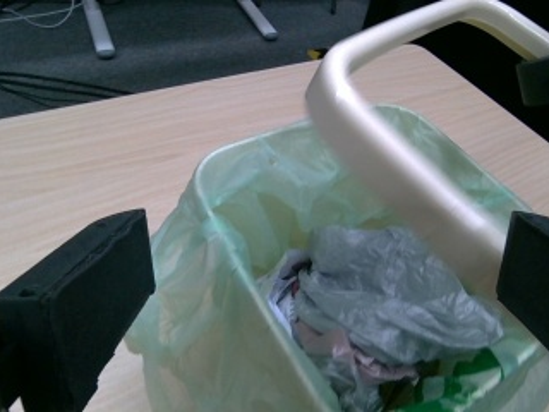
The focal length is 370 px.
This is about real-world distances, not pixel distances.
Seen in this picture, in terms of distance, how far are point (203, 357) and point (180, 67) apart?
64.30 inches

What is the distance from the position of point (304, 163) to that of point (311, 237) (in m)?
0.049

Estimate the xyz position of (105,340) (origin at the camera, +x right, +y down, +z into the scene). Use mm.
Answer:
(-32, 26, 72)

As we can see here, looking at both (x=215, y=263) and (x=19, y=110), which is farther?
(x=19, y=110)

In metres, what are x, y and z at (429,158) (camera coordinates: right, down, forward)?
(0.100, -0.030, 0.235)

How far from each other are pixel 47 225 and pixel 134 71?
1414 mm

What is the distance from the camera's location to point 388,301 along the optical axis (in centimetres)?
19.0

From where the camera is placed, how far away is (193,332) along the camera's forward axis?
180mm

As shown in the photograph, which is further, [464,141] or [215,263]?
[464,141]

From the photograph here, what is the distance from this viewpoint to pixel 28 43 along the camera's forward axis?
158.2 cm

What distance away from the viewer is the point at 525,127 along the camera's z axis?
506mm

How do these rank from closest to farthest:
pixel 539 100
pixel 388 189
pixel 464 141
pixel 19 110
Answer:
1. pixel 388 189
2. pixel 539 100
3. pixel 464 141
4. pixel 19 110

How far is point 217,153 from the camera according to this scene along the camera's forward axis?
19.4cm

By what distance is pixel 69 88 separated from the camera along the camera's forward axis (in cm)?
143.9

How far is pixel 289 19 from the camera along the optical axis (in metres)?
2.043

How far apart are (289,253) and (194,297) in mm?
81

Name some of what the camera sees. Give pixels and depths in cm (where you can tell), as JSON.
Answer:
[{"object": "green bag", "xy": [220, 249], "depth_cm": 16.3}, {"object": "ring", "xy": [392, 162]}]

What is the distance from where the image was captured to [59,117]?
16.19 inches
